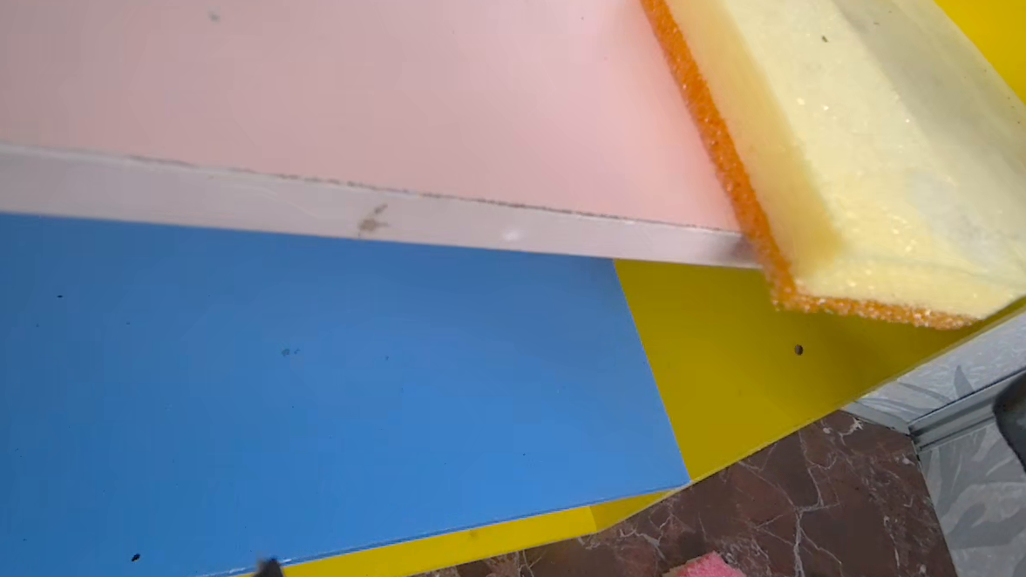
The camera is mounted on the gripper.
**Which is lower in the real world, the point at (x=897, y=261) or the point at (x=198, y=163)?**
point at (x=198, y=163)

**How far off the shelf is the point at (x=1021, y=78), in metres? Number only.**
0.027

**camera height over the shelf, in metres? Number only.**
0.070

